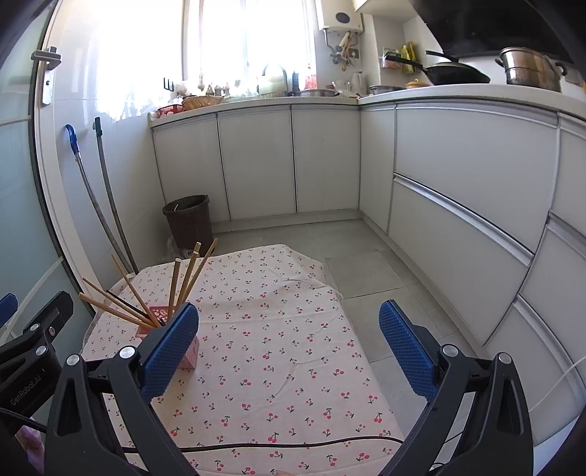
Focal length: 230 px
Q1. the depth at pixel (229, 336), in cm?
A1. 39.9 cm

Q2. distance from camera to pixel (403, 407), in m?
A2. 0.425 m

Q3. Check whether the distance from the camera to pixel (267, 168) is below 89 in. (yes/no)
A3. Yes

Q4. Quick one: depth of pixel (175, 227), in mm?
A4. 1034 mm

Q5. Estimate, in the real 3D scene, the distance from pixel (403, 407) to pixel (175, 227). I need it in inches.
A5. 46.7 in

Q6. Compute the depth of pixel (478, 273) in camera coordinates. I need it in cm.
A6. 48.2 cm

